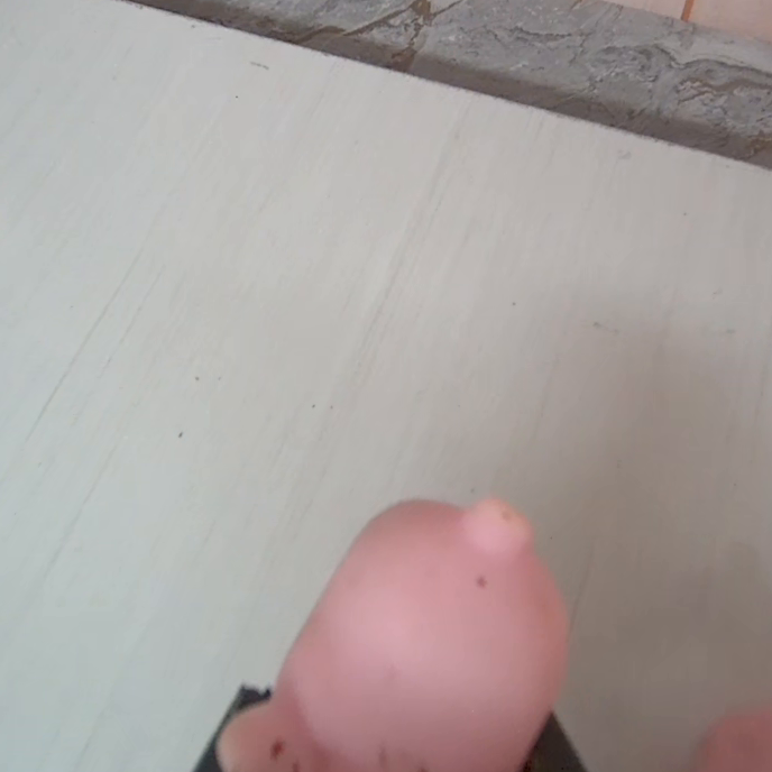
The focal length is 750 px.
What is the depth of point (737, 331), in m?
0.172
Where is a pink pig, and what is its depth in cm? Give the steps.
Location: (374, 762)
Edge pixels: (275, 689), (529, 749)
Apparent span = √((529 - 275)² + (749 - 689)²) = 261 px
True span ≈ 2.7 cm
Depth = focal length · true span / apparent span = 750 · 2.7 / 261 = 7.8 cm
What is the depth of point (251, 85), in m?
0.221
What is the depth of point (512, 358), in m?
0.174
